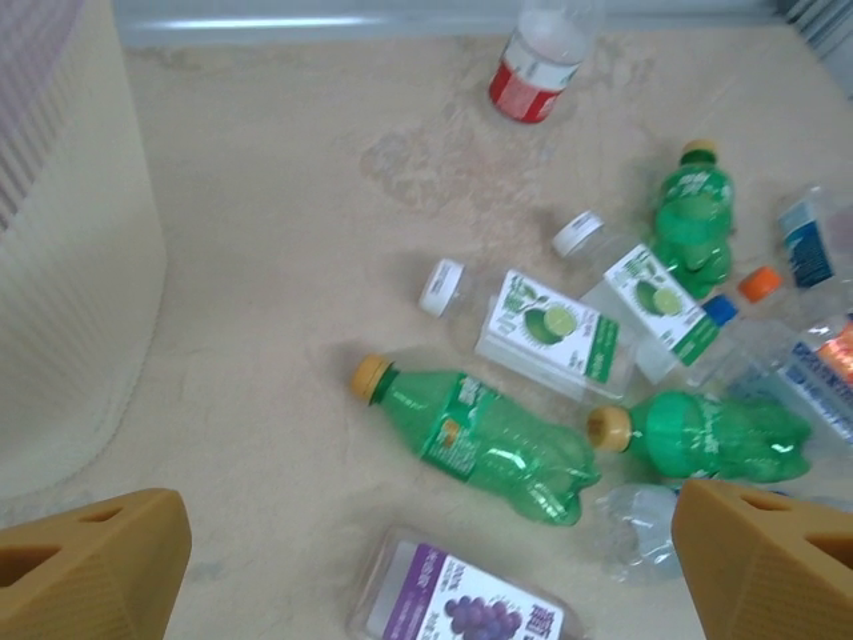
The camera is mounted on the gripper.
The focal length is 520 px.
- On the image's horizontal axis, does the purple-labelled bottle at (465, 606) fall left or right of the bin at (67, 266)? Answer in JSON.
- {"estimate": "right"}
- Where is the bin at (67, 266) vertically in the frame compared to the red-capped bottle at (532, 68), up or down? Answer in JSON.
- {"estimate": "down"}
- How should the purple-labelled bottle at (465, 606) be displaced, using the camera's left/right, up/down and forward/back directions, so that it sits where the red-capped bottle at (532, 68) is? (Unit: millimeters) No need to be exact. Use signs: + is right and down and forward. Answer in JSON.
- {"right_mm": 65, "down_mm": -357, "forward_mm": 133}
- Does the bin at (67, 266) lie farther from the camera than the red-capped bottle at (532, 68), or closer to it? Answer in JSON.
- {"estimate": "closer"}
